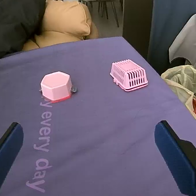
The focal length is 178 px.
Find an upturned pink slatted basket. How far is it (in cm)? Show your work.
Pixel: (129, 75)
Endpoints: (113, 79), (145, 70)
Size in the image = √((145 - 113)² + (79 - 70)²) = 33 px
Physical size ≈ 7.3 cm
Distance from the camera = focal length × physical size / size in the image = 178 × 7.3 / 33 = 39.4 cm
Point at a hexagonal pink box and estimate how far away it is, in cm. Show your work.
Pixel: (56, 86)
Endpoints: (41, 91), (71, 82)
Size in the image = √((71 - 41)² + (91 - 82)²) = 31 px
Physical size ≈ 6.4 cm
Distance from the camera = focal length × physical size / size in the image = 178 × 6.4 / 31 = 36.7 cm
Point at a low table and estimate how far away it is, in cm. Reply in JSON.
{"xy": [90, 153], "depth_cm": 24.8}
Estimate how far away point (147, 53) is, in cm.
65.0
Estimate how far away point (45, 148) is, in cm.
25.9
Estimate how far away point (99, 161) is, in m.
0.235
